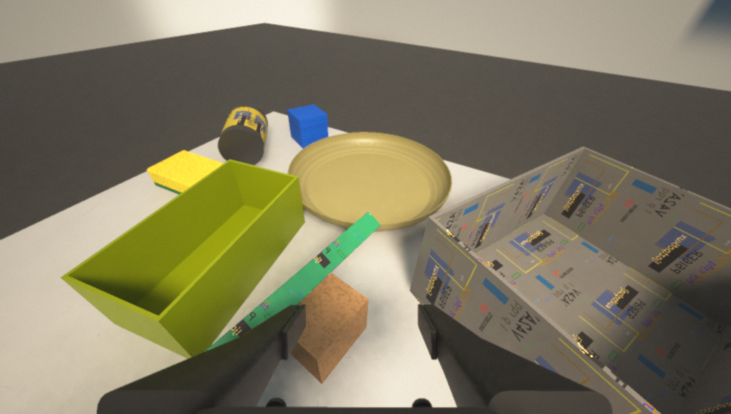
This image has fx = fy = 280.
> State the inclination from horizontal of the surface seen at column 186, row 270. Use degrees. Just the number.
0
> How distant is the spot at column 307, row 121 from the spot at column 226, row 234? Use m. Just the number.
0.230
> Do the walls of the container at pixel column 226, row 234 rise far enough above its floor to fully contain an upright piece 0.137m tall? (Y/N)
N
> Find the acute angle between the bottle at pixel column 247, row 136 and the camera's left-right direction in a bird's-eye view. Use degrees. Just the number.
79
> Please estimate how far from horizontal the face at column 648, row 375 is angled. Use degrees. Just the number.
0
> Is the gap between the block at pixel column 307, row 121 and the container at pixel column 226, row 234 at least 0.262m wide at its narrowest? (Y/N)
N
